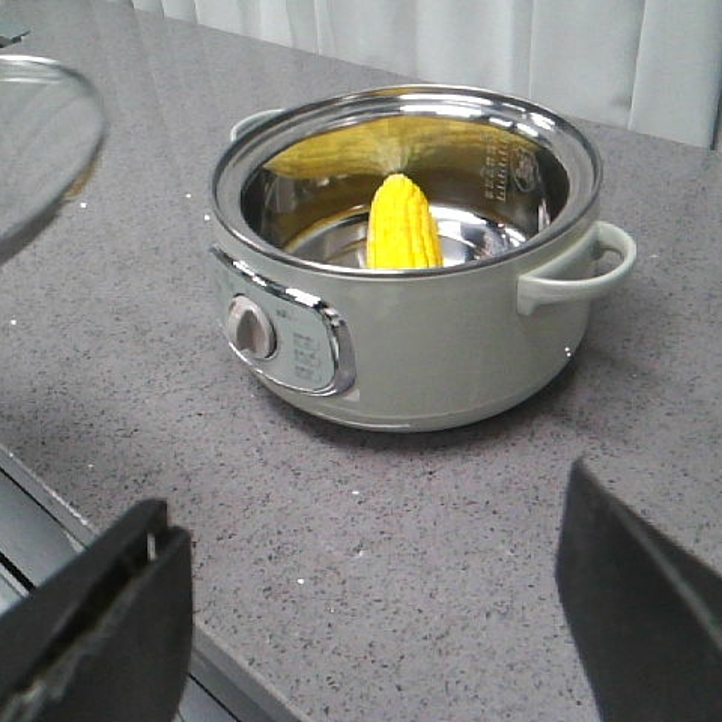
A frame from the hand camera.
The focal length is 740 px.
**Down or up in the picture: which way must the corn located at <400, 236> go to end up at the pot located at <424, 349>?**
down

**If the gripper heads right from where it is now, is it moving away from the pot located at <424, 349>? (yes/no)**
no

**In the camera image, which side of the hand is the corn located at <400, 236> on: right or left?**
right

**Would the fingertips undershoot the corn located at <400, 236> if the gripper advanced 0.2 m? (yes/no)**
yes

